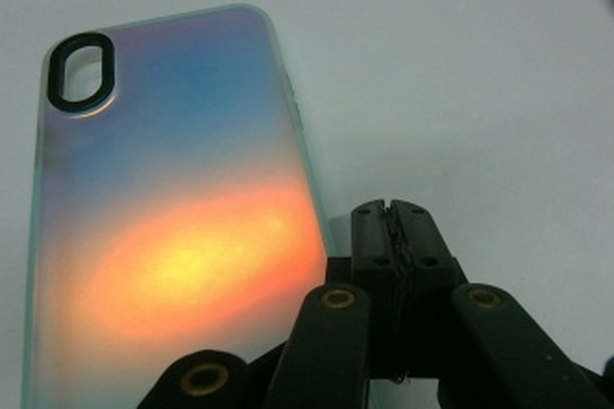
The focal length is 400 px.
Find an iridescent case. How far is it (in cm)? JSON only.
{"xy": [176, 261], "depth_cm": 10.8}
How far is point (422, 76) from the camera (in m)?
0.138
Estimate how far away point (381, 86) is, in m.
0.135
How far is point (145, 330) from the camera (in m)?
0.101
